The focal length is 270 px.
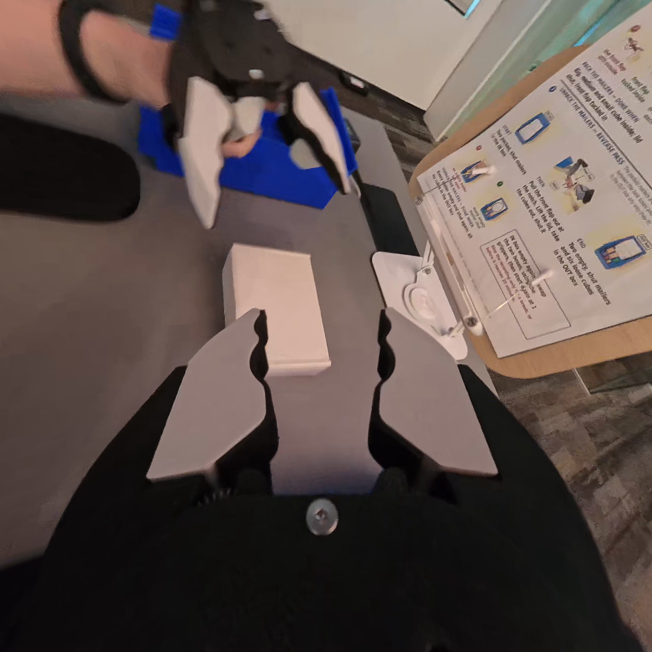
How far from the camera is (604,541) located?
1.506 metres

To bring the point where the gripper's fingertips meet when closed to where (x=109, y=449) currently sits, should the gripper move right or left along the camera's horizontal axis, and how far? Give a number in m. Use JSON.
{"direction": "left", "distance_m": 0.051}

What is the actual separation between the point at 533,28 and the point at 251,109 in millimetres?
3576

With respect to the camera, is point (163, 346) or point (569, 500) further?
point (163, 346)

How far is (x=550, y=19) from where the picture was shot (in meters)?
2.241

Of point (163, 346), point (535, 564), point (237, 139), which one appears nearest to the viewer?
point (535, 564)

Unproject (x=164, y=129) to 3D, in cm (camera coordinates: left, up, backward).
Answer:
(11.6, 14.1, -19.7)

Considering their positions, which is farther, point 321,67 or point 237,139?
point 321,67

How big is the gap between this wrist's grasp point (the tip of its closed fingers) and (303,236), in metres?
0.349

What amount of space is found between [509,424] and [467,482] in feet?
0.076

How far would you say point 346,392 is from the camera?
1.238 feet

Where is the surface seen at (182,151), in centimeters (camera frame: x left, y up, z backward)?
(9.6, 11.6, -18.2)

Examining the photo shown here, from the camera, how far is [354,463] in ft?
1.120

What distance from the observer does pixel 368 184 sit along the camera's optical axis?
61.3cm

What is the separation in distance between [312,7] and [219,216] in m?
2.836

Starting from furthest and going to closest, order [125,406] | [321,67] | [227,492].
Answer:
[321,67]
[125,406]
[227,492]

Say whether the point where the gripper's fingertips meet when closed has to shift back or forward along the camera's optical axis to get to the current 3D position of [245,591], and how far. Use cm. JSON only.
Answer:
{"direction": "back", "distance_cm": 10.3}

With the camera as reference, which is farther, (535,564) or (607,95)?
(607,95)

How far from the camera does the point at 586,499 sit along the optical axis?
5.217 ft

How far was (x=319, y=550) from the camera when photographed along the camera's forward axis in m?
0.046

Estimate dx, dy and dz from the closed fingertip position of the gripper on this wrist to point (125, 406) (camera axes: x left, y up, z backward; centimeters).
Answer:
(19.3, -8.5, -12.1)

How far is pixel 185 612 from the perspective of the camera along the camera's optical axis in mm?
40

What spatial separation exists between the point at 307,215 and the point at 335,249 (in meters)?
0.079

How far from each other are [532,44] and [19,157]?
3746 mm

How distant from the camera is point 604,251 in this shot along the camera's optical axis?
0.272 meters

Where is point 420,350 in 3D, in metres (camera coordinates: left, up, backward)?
(-0.034, -0.009, -0.098)

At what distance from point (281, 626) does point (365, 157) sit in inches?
30.38
